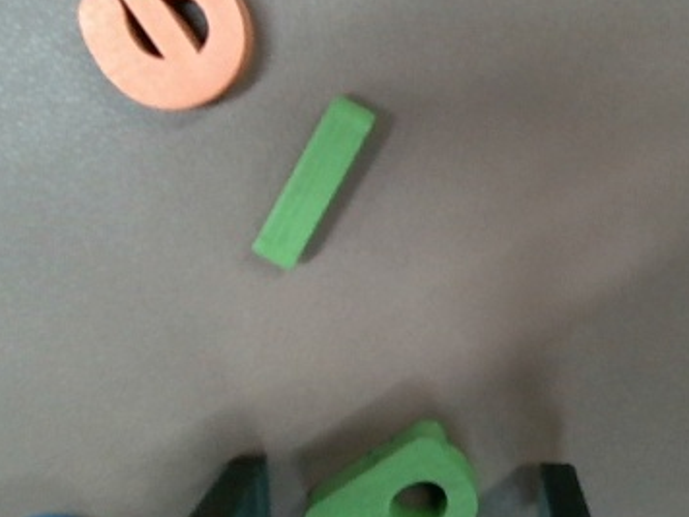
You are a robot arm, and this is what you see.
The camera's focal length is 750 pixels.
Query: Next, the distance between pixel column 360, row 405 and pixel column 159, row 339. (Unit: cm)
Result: Looks like 4.1 centimeters.
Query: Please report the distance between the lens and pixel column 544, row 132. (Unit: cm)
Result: Estimated at 13.5 centimeters.
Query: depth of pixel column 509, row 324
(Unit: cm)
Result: Depth: 14.6 centimeters.
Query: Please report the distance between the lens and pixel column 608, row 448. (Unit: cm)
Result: I'd say 15.1 centimeters.
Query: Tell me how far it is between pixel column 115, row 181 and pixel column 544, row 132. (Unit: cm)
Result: I'd say 8.0 centimeters.
